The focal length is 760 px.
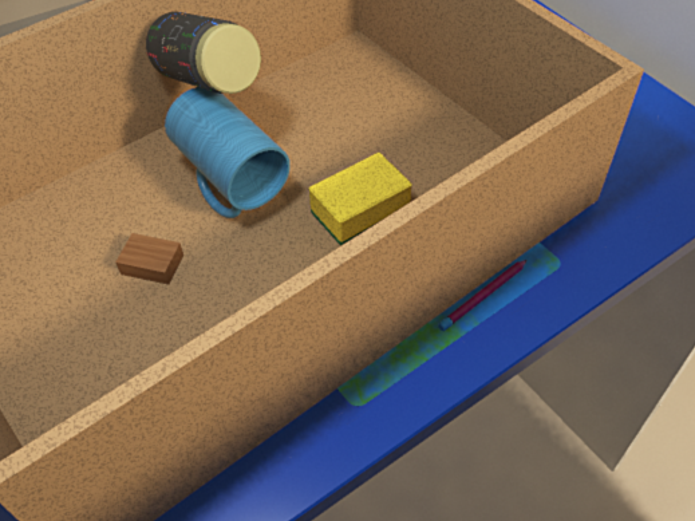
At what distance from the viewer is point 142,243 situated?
2.448 feet

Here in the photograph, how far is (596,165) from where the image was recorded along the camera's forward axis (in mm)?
735

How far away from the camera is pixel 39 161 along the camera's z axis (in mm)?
800

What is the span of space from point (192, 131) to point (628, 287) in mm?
451

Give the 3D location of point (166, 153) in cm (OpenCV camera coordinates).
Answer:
(-19.9, -11.8, 85.0)

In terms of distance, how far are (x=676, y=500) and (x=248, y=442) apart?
1172 millimetres

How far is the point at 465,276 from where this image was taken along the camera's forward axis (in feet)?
2.289

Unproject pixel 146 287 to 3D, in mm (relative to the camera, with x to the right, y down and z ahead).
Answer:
(-193, 26, 738)

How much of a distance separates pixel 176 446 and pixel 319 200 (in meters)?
0.296

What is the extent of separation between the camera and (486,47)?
2.623 feet

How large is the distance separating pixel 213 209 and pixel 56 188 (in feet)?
0.570

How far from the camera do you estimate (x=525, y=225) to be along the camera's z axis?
28.13 inches

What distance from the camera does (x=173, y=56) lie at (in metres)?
0.726

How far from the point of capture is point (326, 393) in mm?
660

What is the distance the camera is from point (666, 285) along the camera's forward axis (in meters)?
1.122

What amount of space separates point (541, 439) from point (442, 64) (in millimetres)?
957

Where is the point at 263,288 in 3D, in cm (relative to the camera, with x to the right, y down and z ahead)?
(-8.1, 2.7, 73.4)
